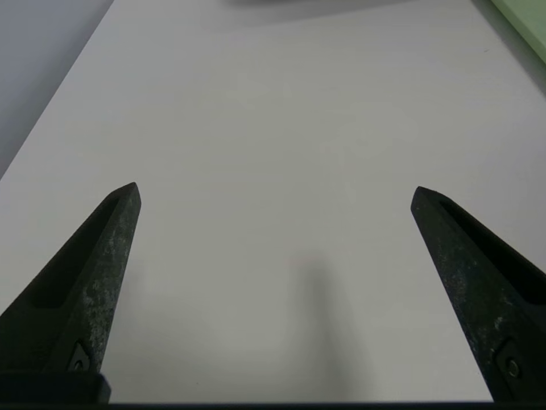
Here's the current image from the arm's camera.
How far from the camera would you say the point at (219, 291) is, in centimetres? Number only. 19.8
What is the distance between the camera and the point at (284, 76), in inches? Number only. 12.6
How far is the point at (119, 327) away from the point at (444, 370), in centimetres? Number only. 15.9
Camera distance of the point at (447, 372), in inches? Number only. 6.3
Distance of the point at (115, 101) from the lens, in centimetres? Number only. 33.8
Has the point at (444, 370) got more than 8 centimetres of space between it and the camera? yep
